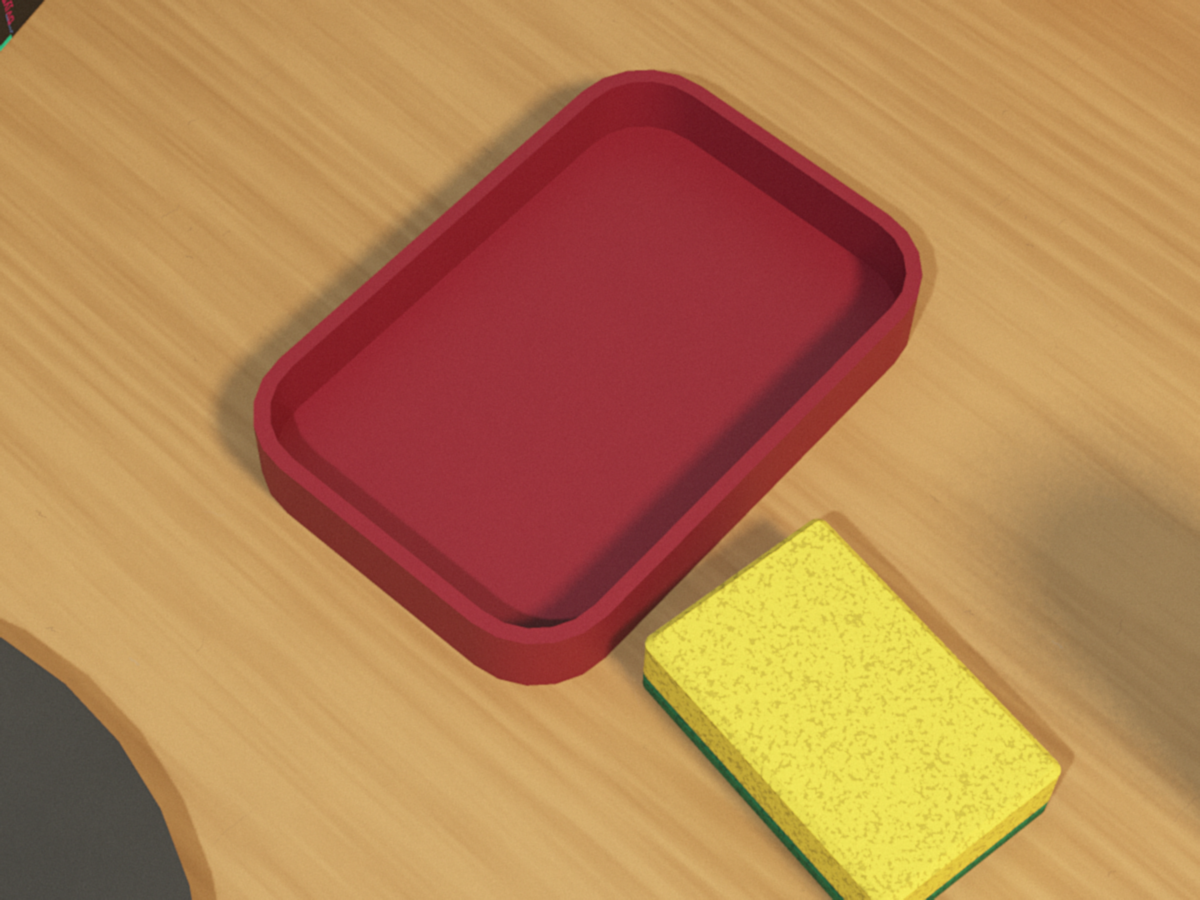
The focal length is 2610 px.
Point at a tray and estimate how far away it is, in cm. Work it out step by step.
Pixel: (586, 373)
Opposite edges: (371, 580), (794, 150)
Size in pixels = sqrt((794 - 371)^2 + (580 - 150)^2) = 603 px
True size: about 17.0 cm
Depth = focal length * true size / size in pixels = 2610 * 17.0 / 603 = 73.6 cm
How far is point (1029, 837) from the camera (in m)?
0.644
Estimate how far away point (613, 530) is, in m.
0.683
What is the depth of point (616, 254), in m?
0.729
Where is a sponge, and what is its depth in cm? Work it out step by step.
Pixel: (847, 723)
Opposite edges: (724, 583), (975, 865)
Size in pixels = sqrt((975 - 724)^2 + (865 - 583)^2) = 378 px
True size: about 9.2 cm
Depth = focal length * true size / size in pixels = 2610 * 9.2 / 378 = 63.5 cm
